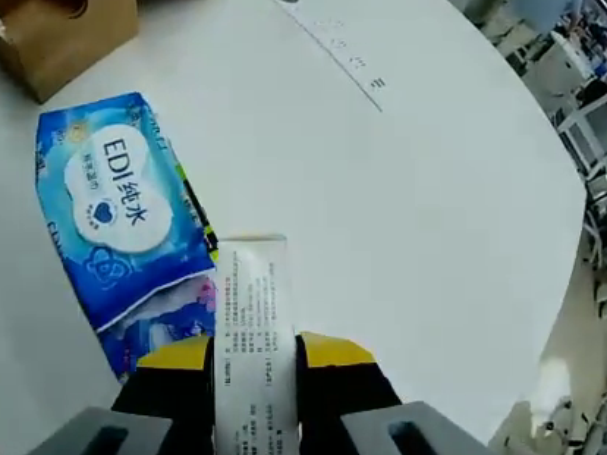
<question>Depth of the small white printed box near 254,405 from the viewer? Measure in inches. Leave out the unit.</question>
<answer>3.4</answer>
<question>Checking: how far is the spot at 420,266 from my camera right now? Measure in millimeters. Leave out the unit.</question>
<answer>314</answer>
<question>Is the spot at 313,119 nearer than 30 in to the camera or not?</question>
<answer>Yes.</answer>
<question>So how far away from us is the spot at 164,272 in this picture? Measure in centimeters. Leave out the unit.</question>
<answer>19.2</answer>
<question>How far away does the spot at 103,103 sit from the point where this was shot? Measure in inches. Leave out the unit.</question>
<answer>8.1</answer>
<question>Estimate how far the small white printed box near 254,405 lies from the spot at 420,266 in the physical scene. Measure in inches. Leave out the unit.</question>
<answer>10.5</answer>
